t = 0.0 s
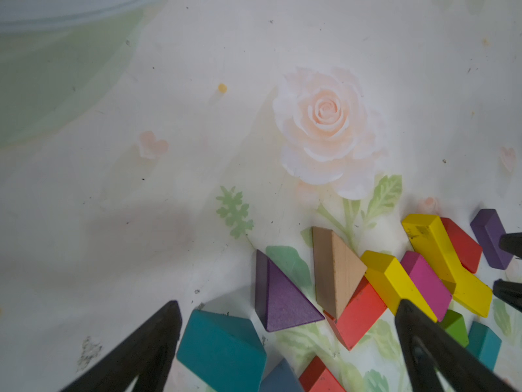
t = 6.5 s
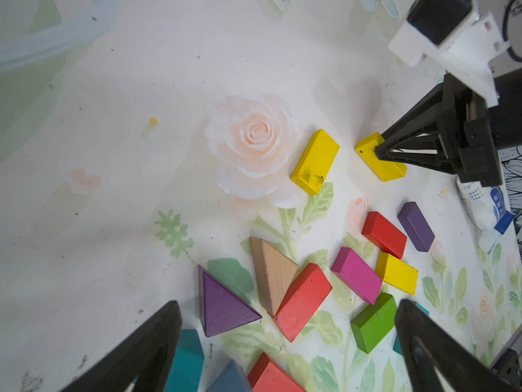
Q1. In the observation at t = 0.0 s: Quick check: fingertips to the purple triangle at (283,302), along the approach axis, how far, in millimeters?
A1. Approx. 29 millimeters.

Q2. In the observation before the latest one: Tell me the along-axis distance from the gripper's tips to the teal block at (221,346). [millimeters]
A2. Around 14 millimeters to go.

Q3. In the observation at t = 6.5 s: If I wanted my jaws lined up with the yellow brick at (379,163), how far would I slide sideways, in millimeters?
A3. Should be 112 millimeters to the right.

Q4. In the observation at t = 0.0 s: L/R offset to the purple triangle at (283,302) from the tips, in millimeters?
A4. 5 millimeters to the left, approximately.

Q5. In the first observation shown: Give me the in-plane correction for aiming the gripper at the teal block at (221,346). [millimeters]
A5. The move is 41 millimeters to the left and 46 millimeters down.

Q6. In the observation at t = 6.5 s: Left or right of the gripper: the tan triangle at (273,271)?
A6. Hmm, left.

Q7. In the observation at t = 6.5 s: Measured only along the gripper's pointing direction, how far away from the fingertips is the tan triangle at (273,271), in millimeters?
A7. About 68 millimeters.

